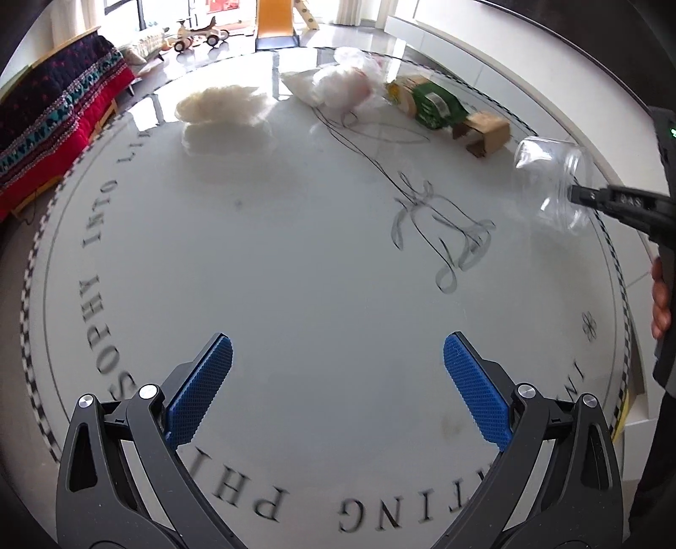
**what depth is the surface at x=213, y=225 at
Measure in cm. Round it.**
About 16cm.

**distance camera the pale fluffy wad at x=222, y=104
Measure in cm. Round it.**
Close to 19cm.

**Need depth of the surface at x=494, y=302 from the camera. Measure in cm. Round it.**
16cm.

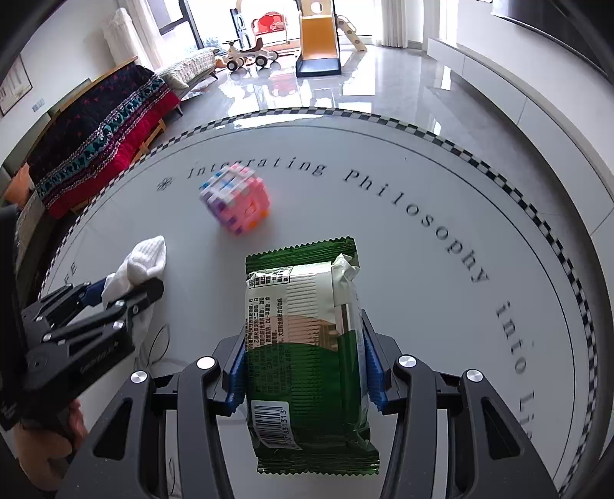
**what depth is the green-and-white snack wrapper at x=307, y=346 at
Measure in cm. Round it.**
About 8cm.

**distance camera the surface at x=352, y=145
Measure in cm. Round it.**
Close to 22cm.

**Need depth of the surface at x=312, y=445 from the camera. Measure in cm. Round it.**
7cm.

